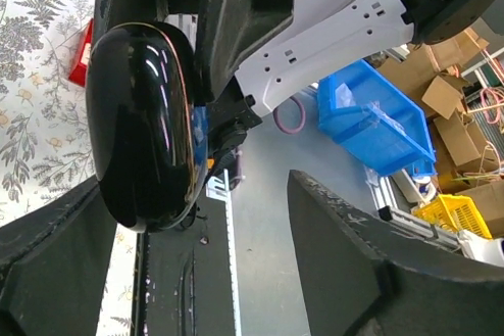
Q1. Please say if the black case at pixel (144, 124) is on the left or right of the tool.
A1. Left, no doubt.

